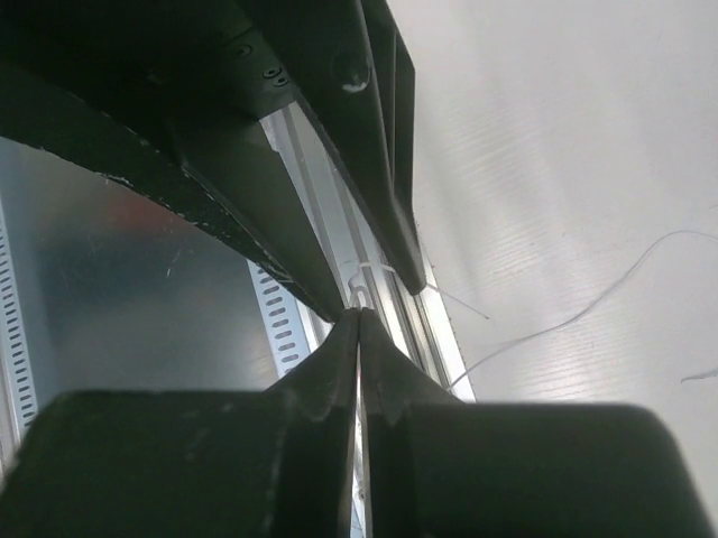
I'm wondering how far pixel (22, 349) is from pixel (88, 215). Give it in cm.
18.7 centimetres
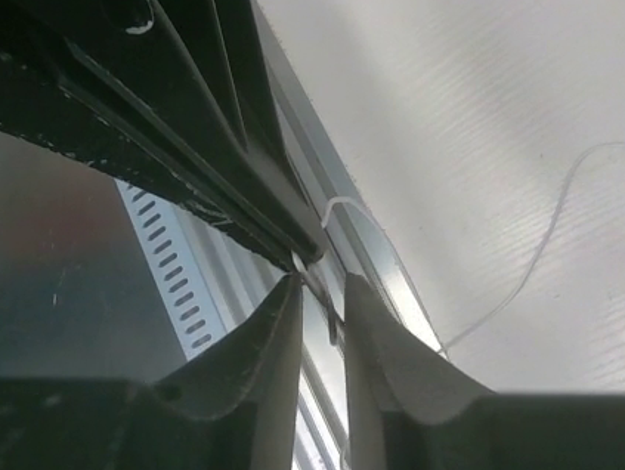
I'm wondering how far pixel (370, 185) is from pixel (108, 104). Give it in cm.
26.0 centimetres
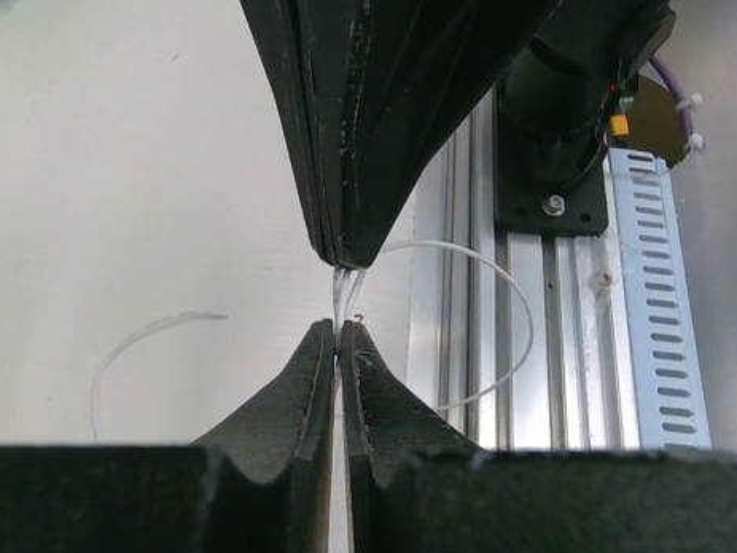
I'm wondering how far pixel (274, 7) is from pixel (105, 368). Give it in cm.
27.9 centimetres
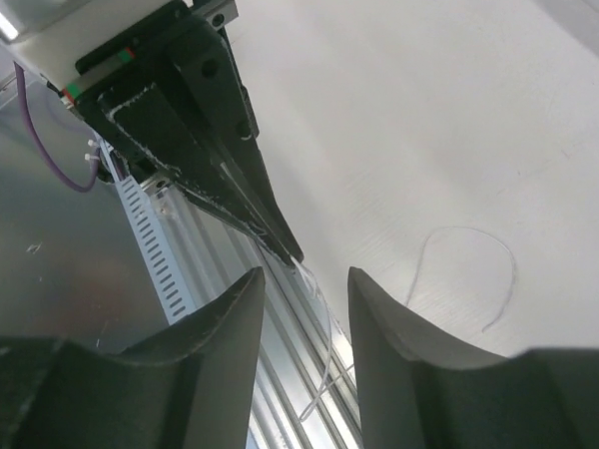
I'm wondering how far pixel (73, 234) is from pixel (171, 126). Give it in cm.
45.2 centimetres
